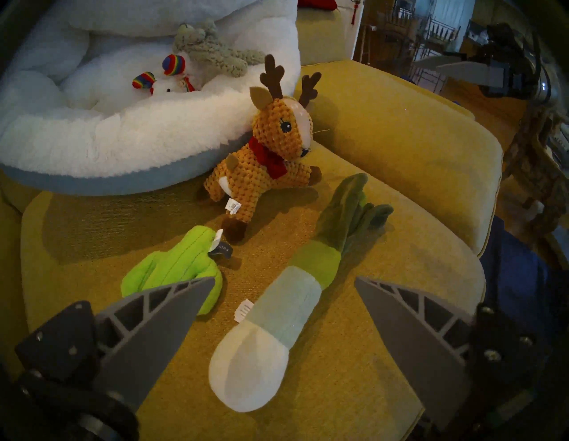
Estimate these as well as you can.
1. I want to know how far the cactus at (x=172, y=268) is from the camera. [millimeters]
189 millimeters
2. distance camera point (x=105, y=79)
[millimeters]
285 millimeters
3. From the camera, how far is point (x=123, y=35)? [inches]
9.7 inches
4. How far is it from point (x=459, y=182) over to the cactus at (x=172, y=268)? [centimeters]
49.2 centimeters
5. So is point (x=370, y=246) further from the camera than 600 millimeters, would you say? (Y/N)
N
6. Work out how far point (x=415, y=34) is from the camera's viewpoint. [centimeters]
213.6 centimeters
